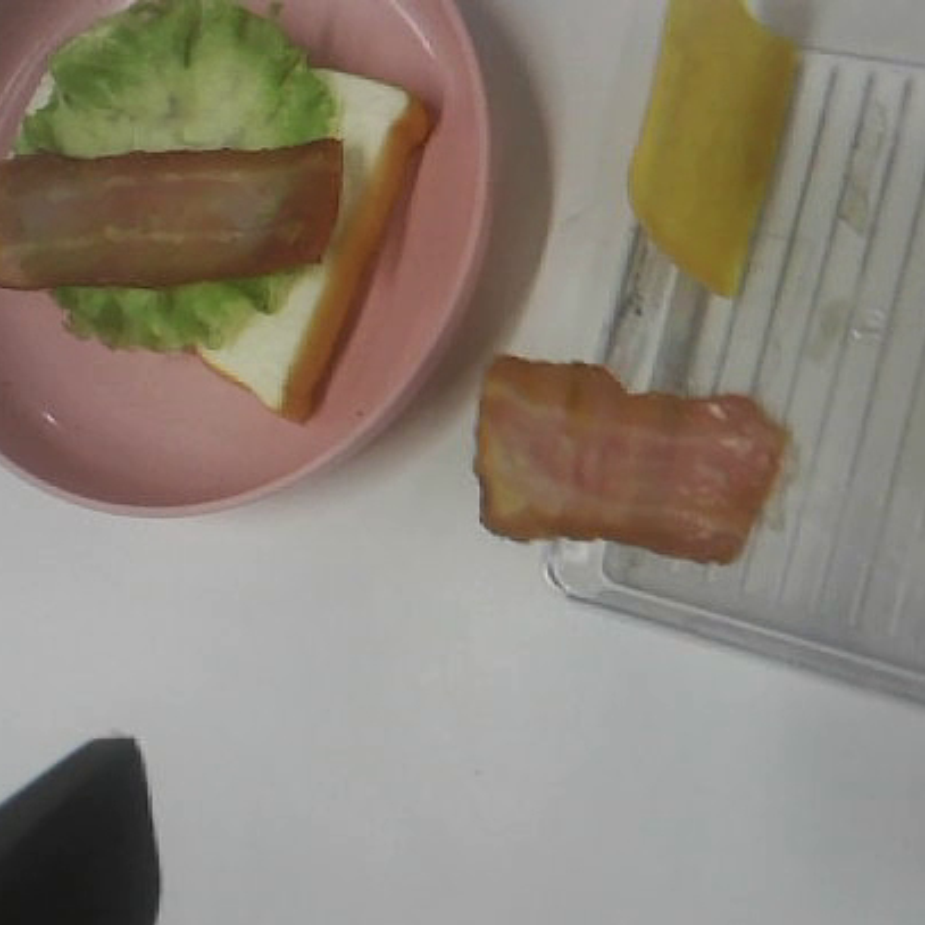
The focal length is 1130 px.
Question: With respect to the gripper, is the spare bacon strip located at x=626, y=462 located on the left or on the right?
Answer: Right.

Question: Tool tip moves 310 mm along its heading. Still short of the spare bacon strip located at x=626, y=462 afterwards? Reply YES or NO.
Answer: NO.

